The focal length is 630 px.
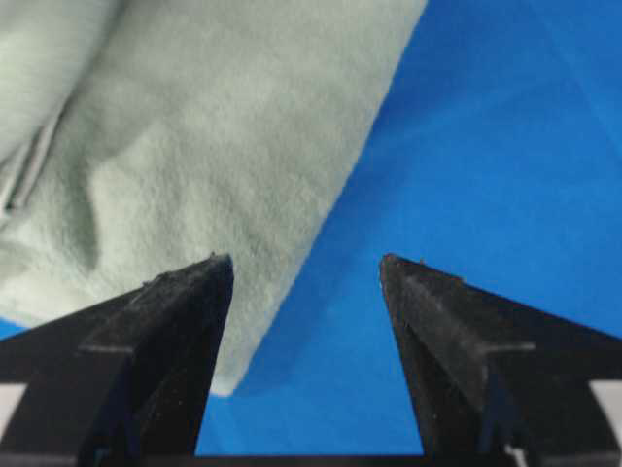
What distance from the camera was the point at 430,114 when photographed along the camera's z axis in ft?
1.230

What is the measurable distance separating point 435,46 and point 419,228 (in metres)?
0.116

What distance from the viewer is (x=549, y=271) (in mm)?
352

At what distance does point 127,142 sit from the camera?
33.2 centimetres

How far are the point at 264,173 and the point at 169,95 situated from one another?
6.9 cm

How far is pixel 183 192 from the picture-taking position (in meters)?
0.319

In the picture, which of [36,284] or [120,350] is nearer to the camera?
[120,350]

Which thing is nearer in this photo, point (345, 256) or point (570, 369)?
point (570, 369)

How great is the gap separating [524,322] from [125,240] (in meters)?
0.246

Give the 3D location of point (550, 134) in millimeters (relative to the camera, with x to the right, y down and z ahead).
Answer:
(143, -64, 372)

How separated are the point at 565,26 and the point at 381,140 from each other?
13.9 centimetres

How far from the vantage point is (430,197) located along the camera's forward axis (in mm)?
362

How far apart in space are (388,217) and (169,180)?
4.86 inches

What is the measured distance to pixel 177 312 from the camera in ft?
0.343

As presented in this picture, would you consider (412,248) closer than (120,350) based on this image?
No

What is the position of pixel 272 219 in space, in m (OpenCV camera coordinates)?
(-0.017, -0.012, 0.317)

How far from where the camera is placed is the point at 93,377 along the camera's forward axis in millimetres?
80

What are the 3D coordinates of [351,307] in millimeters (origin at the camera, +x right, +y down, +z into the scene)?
(24, 36, 347)

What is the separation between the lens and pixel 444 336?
0.109 m

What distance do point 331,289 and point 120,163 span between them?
0.131 meters

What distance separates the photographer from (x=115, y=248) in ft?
1.032
